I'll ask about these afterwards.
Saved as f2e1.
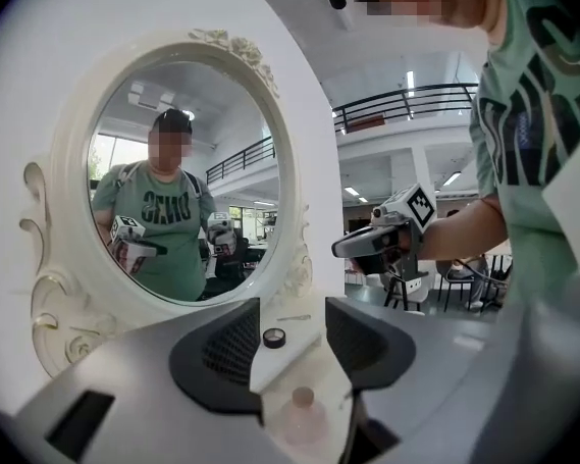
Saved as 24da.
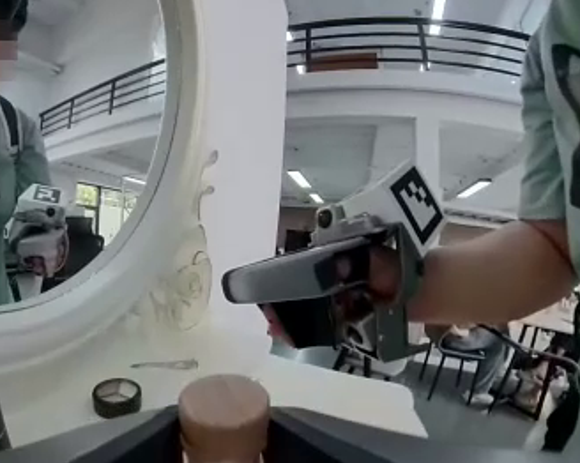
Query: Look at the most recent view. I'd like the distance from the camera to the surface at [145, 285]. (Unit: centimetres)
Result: 29.2 cm
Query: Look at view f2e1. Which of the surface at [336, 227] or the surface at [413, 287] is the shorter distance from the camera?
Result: the surface at [336, 227]
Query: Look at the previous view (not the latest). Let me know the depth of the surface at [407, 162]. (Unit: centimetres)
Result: 251.3 cm
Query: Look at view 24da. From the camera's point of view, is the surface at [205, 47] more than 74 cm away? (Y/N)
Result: N
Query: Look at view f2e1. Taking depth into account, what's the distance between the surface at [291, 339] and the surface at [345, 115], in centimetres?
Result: 371.6 cm
